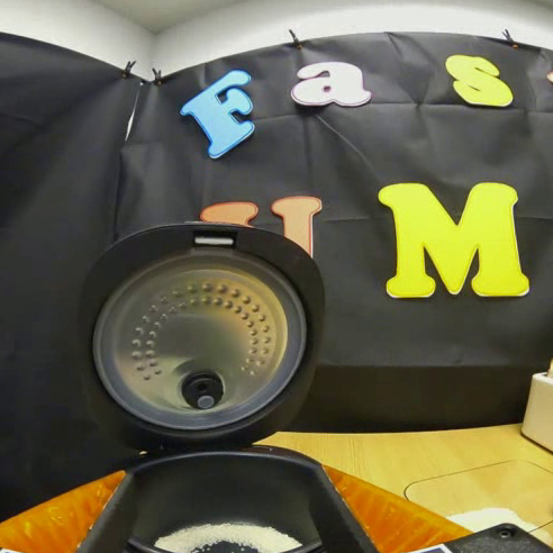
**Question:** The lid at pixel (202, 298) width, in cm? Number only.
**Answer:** 20.8

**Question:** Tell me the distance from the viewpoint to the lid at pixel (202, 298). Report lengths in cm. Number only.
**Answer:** 29.2

